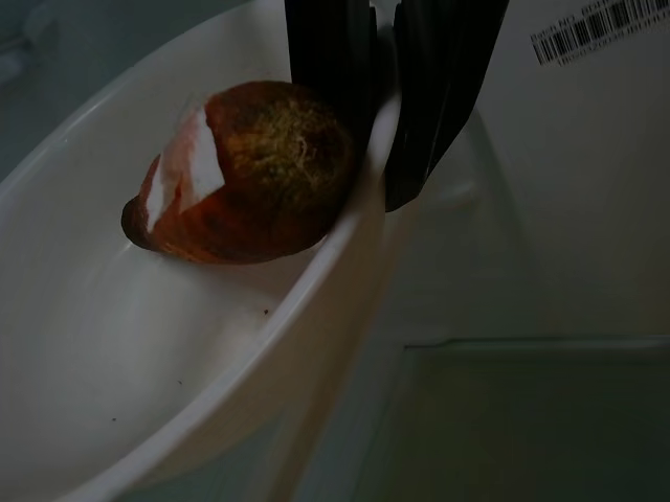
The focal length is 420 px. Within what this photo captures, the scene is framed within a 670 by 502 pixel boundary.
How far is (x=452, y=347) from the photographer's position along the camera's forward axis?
1.226 feet

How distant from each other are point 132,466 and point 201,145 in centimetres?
4.9

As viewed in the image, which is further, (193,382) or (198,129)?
(193,382)

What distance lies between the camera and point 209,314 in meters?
0.14

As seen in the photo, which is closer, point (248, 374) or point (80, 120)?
point (248, 374)

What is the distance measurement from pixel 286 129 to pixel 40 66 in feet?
1.08

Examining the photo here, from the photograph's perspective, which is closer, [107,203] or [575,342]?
[107,203]

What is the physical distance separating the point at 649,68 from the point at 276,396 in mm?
207

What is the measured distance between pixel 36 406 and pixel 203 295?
60mm

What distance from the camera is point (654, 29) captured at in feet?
0.55

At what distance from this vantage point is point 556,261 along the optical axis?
265mm

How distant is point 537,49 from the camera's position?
18.6 centimetres

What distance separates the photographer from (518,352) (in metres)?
0.33

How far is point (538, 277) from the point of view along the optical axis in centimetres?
28.0

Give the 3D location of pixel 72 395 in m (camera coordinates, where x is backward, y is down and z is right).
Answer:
(-0.132, 0.044, -0.084)

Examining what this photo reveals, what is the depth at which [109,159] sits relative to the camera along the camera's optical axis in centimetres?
16.1

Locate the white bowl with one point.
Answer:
(210, 378)

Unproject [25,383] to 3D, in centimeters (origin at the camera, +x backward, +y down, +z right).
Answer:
(-13.3, 4.0, -9.9)
